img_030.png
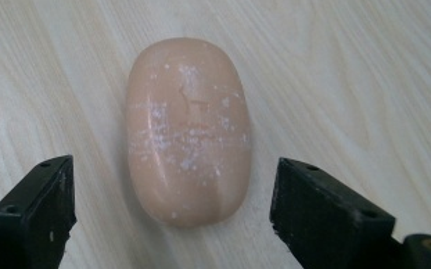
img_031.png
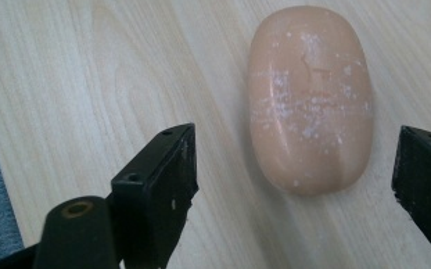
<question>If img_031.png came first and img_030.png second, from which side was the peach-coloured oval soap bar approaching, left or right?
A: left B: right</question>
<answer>B</answer>
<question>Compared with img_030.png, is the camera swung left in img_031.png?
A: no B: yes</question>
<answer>B</answer>
